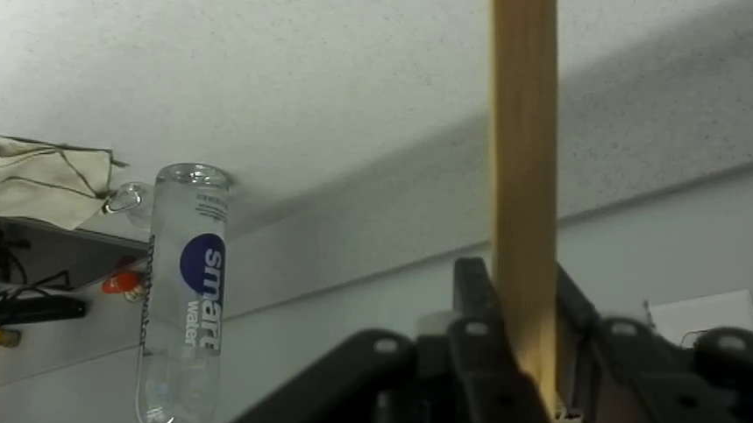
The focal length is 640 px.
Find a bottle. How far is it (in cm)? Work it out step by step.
Position in the image: (180, 325)
Opposite edges: (142, 311), (220, 316)
Span in pixels = sqrt((220 - 142)^2 + (316 - 311)^2) = 78 px
True span: about 6.8 cm
Distance from the camera = focal length * true span / span in pixels = 640 * 6.8 / 78 = 55.8 cm
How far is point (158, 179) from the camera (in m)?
0.641
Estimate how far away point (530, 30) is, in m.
0.127
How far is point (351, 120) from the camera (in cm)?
56.9
